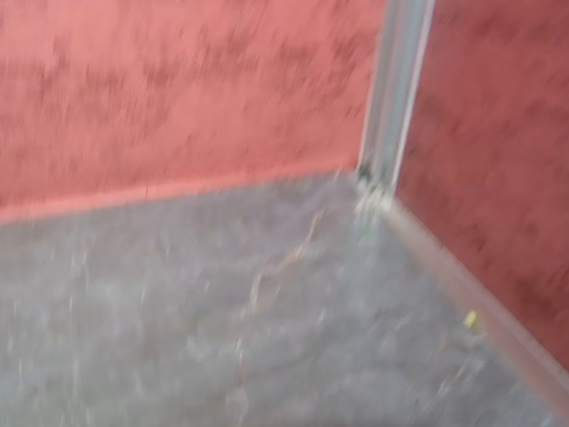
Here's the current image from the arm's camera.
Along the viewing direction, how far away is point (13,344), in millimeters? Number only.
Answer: 273
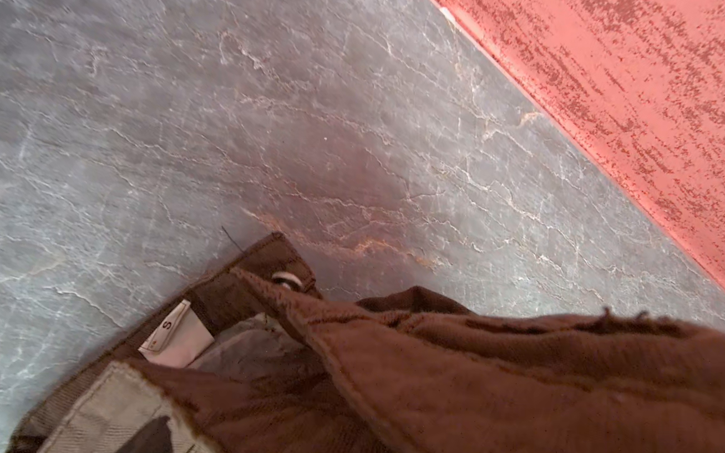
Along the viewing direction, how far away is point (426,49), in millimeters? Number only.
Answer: 396
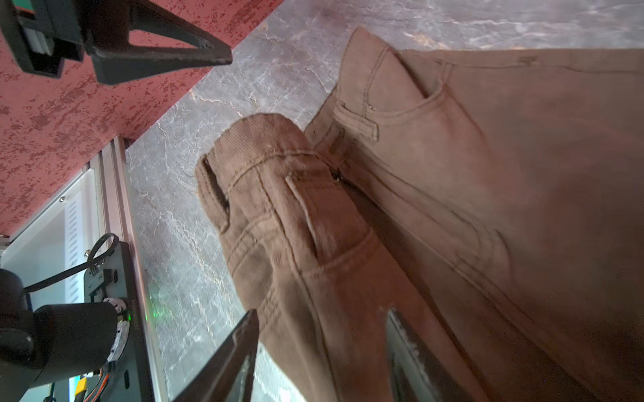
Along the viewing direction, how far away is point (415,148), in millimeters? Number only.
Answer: 187
